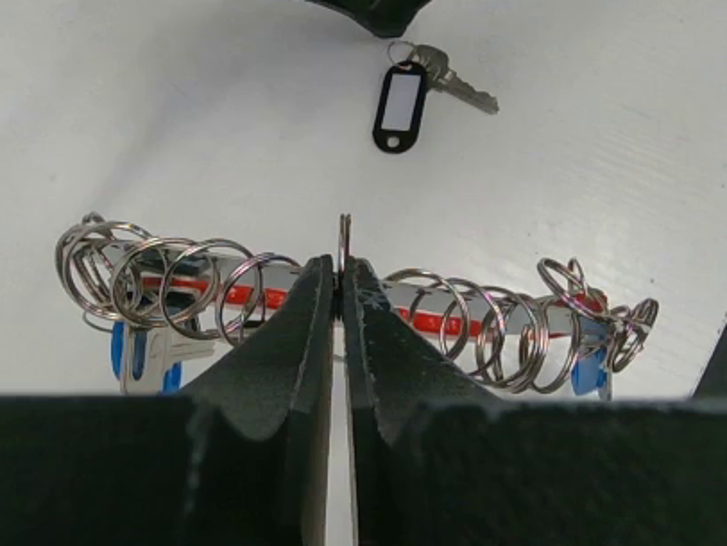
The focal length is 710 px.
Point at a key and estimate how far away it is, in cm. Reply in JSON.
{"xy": [436, 59], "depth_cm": 34.0}
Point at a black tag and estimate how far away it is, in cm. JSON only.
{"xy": [407, 83], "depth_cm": 33.9}
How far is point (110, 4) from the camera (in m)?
0.389
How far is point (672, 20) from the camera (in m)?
0.331
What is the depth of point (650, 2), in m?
0.336
